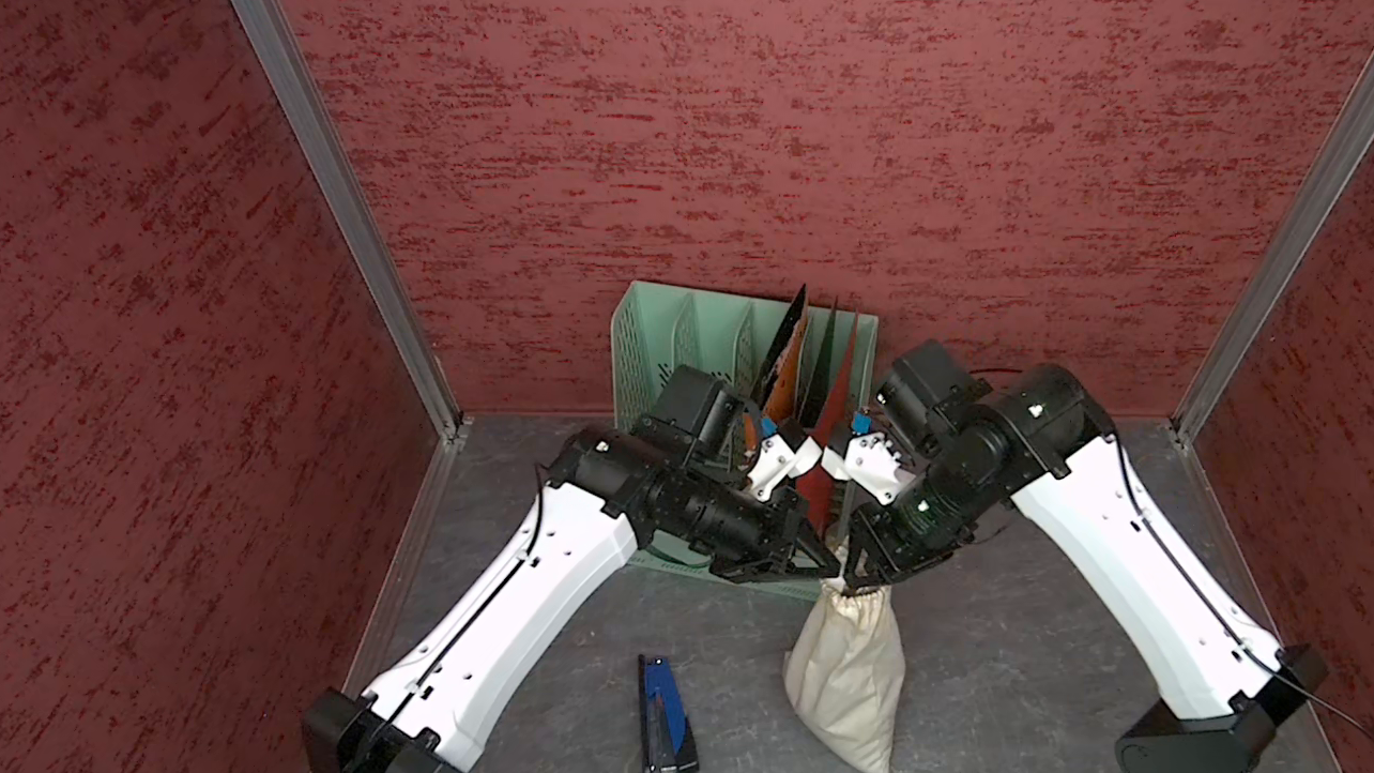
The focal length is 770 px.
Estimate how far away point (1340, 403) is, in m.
0.942
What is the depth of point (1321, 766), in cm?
93.1
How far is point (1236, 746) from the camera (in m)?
0.451
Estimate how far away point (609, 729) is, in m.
0.915
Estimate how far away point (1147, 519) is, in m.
0.485
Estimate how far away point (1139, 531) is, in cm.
48.1
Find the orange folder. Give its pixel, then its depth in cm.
(788, 367), 86.8 cm
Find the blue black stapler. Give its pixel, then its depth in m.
(668, 746), 0.872 m
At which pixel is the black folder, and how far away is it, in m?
(761, 381), 0.842 m
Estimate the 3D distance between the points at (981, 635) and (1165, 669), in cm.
51.4
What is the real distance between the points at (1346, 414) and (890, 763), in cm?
68.7
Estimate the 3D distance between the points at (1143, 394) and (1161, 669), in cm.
85.5
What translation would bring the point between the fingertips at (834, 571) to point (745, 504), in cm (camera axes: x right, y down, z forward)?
-7.8, -6.2, -6.9
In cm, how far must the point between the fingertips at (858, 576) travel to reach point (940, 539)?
12.2
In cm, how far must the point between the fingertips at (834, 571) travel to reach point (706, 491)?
15.8
